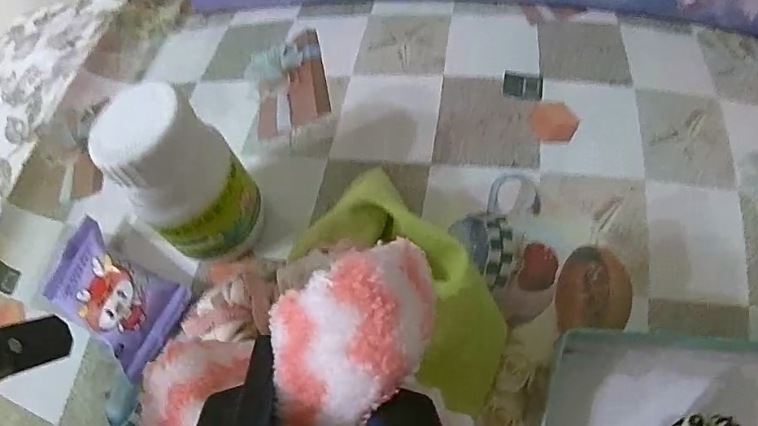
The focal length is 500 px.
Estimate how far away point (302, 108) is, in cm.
32.9
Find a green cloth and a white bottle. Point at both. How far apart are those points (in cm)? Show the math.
Green cloth: at (458, 321), depth ≈ 20.8 cm
White bottle: at (181, 175), depth ≈ 22.2 cm
Offset in the image plane ≈ 13.9 cm
Depth offset = 22.2 − 20.8 = 1.4 cm
Distance = √(offset in the image plane² + depth offset²) = √(13.9² + 1.4²) = 14.0 cm
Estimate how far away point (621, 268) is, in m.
0.215
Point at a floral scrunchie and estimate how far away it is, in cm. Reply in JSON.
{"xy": [234, 297], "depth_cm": 24.9}
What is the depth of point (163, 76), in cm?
39.6
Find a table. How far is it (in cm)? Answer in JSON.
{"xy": [669, 167], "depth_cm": 22.8}
